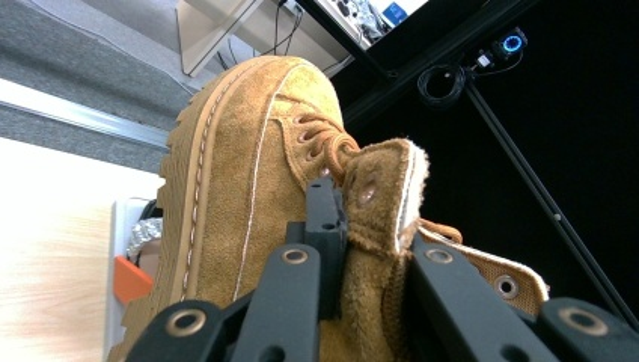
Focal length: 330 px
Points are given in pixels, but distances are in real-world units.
[INFO] pixel <333, 49> to pixel <443, 288> dist: 178.5cm
[INFO] pixel <407, 106> to pixel <202, 257> dist: 133.3cm
[INFO] pixel <404, 118> to pixel <611, 181> dist: 69.9cm
[INFO] pixel <407, 106> vs pixel <333, 49> nearer: pixel <407, 106>
[INFO] farther one between pixel <611, 181> and pixel <202, 257>: pixel <611, 181>
[INFO] depth reading for pixel <577, 29>: 105.9cm
[INFO] pixel <404, 118> camera depth: 135.4cm
[INFO] pixel <443, 288> range from camera: 6.0cm
